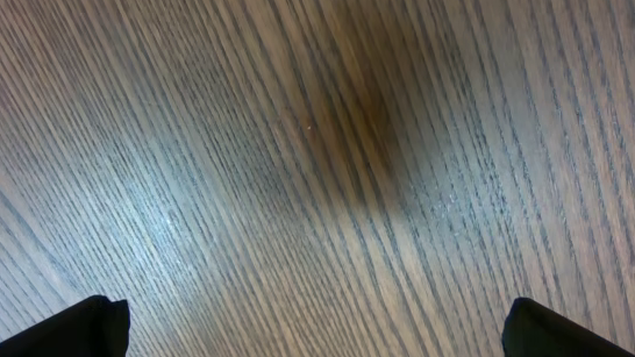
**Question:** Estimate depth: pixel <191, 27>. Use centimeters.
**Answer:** It's about 14.7 centimeters away.

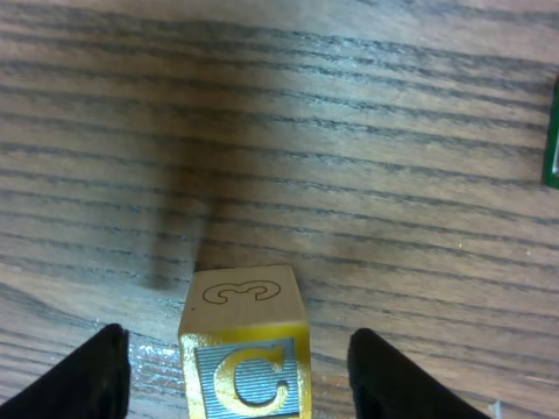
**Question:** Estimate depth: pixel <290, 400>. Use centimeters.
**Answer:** It's about 8.8 centimeters away.

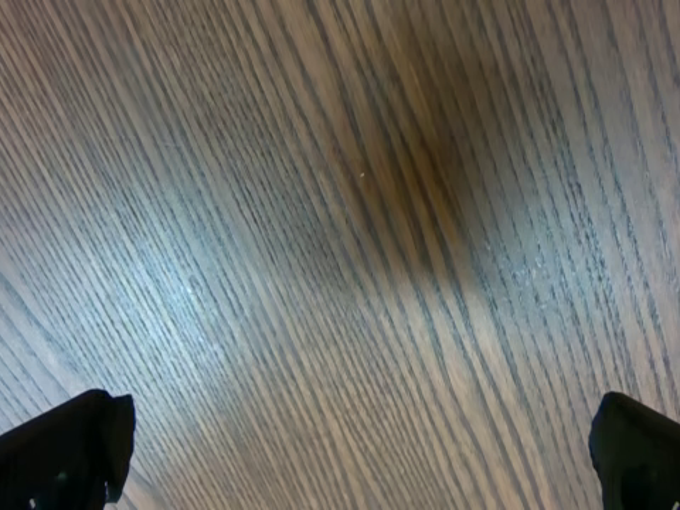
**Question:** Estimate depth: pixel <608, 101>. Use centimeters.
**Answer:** It's about 13.8 centimeters away.

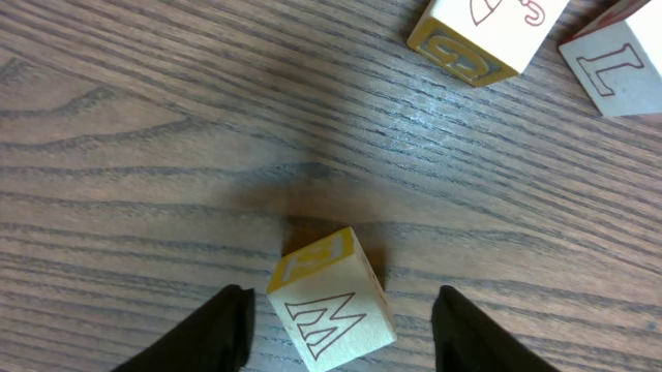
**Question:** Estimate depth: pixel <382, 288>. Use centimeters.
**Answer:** It's about 12.8 centimeters away.

